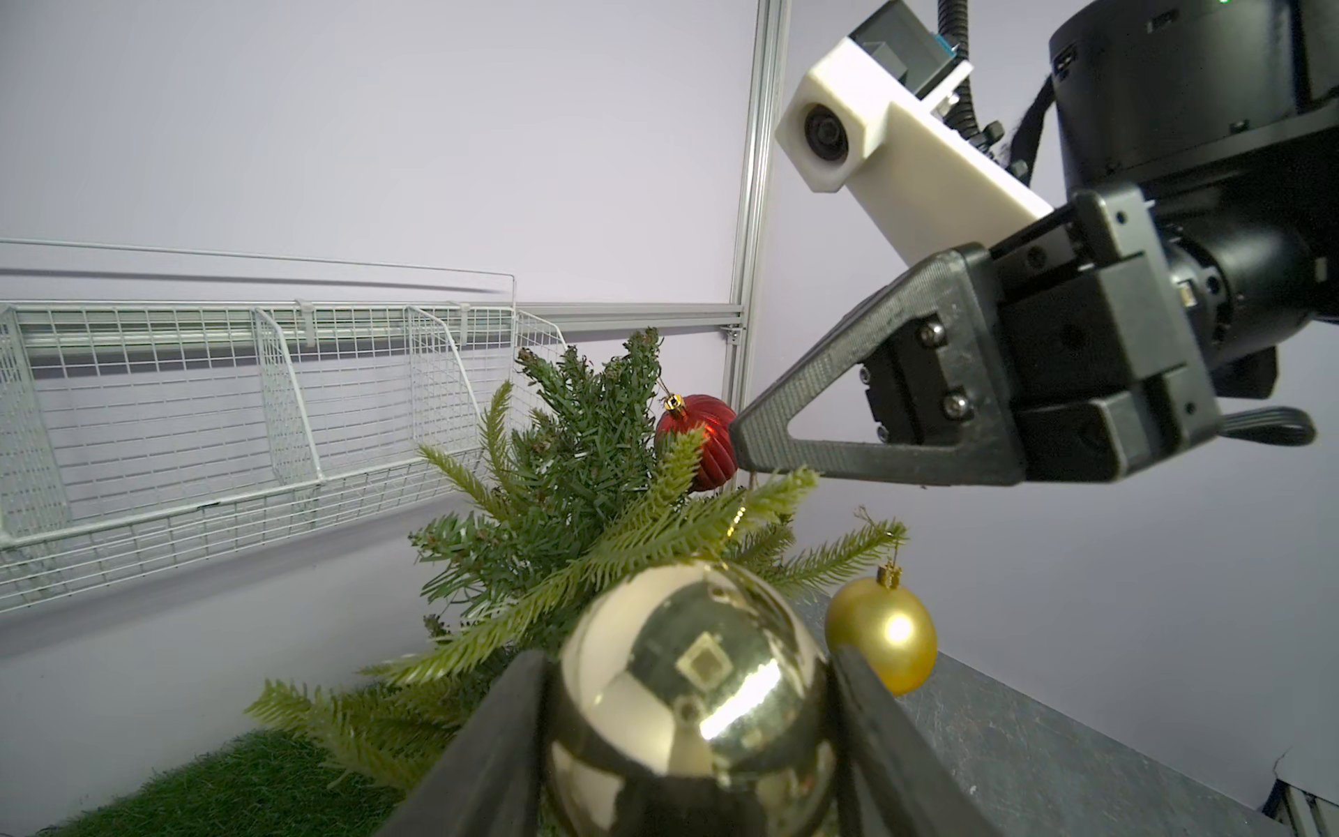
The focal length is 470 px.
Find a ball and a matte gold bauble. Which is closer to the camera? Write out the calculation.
Ball: at (690, 742), depth ≈ 6.7 cm
Matte gold bauble: at (881, 620), depth ≈ 25.3 cm
Compare the depths: 6.7 < 25.3
Closer: ball
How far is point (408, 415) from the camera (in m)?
0.478
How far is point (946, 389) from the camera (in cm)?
12.7
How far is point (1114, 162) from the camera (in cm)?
14.1
